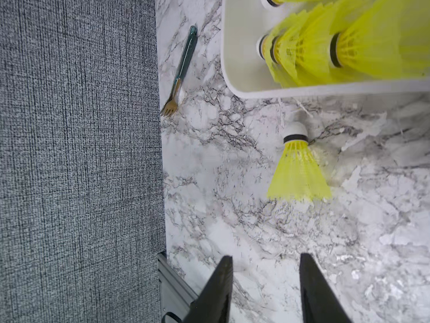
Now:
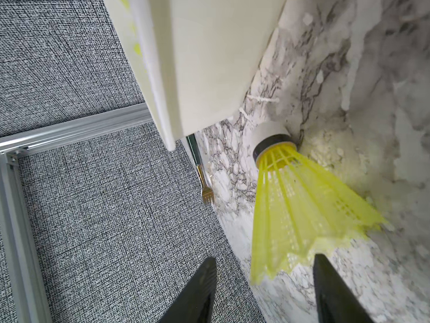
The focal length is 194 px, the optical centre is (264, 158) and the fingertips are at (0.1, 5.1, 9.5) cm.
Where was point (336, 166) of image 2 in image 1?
[320, 166]
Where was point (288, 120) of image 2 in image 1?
[310, 130]
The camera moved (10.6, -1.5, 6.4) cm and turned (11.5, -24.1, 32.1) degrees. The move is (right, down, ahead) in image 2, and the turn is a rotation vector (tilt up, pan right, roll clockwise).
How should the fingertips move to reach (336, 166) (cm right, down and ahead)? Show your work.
Same point in image 1: (320, 166)
Lens distortion: small
Without the rotation = (320, 166) rotated by (-11.5, 24.1, -32.1) degrees = (431, 145)
Disparity in x = 431 - 336 = 95 px
Pixels from centre = 431 - 264 = 167 px
Depth = (focal length · move right - pixels from centre · move ahead) / disparity = (194 · 10.6 - 167 · 6.4) / 95 = (2056.4 - 1068.8) / 95 = 987.6 / 95 = 10.4 cm
Right of the camera = (x - centre x) · depth / focal length = (336 - 264) · 10.4 / 194 = 3.9 cm
Down from the camera = (y - centre y) · depth / focal length = (166 - 158) · 10.4 / 194 = 0.4 cm
Offset = (right, down, depth) - fingertips = (3.9, 0.4, 10.4) - (0.1, 5.1, 9.5) = (3.8, -4.7, 0.9) cm
Between the fingers? no
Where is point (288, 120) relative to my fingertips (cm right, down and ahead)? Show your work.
Same point in image 1: (310, 130)
Lens distortion: small
Without the rotation = (310, 130) rotated by (-11.5, 24.1, -32.1) degrees = (388, 117)
Disparity in x = 388 - 288 = 100 px
Pixels from centre = 388 - 264 = 124 px
Depth = (focal length · move right - pixels from centre · move ahead) / disparity = (194 · 10.6 - 124 · 6.4) / 100 = (2056.4 - 793.6) / 100 = 1262.8 / 100 = 12.6 cm
Right of the camera ≈ 1.6 cm
Down from the camera ≈ -2.3 cm
Offset = (right, down, depth) - fingertips = (1.6, -2.3, 12.6) - (0.1, 5.1, 9.5) = (1.5, -7.4, 3.1) cm
Between the fingers? no
